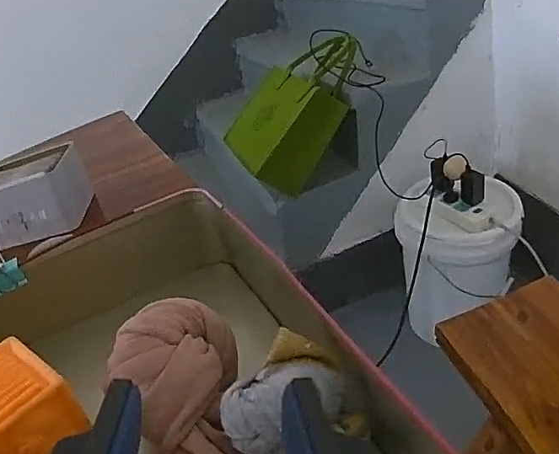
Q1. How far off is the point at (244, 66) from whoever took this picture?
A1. It's 72.4 inches away.

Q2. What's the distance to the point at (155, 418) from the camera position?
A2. It's 7.3 inches away.

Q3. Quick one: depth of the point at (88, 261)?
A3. It's about 11.8 inches away.

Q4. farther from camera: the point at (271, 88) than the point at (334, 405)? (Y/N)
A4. Y

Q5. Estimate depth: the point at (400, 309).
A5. That's 52.7 inches.

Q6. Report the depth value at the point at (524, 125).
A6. That's 47.0 inches.

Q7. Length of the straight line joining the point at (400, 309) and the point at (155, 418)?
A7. I get 48.1 inches.

